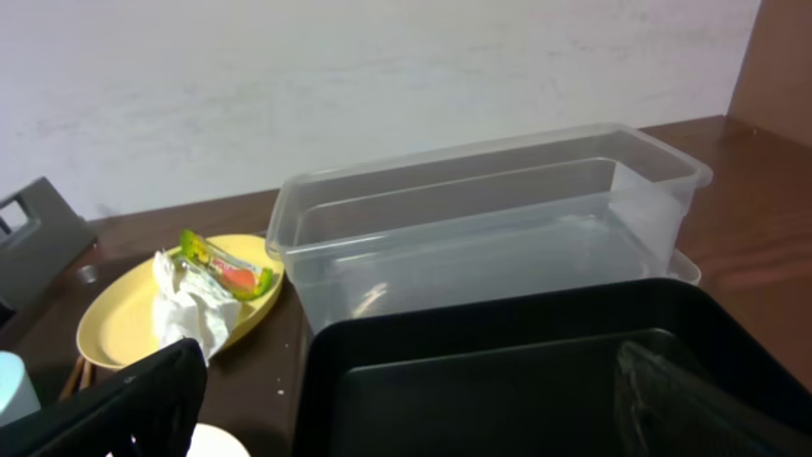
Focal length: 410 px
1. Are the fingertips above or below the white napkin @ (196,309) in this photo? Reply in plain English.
In the photo, the fingertips are below the white napkin @ (196,309).
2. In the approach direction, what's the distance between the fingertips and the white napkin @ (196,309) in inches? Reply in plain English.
The white napkin @ (196,309) lies ahead of the gripper tips, along the gripper axis, by 8.6 inches.
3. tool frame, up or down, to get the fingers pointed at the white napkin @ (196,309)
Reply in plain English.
For pointing at the white napkin @ (196,309), the required vertical shift in the gripper frame is down.
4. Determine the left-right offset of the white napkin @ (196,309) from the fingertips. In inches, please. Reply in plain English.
Measured left/right from the fingertips, the white napkin @ (196,309) sits 7.0 inches left.
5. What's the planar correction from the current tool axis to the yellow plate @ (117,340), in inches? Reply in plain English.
To line the gripper up with the yellow plate @ (117,340) in its own frame, it should move 10.0 inches left and 6.7 inches down.
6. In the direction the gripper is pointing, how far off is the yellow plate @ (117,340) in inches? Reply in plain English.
Ignoring sideways offset, the yellow plate @ (117,340) is ahead of the fingertips along the gripper's axis by 8.4 inches.
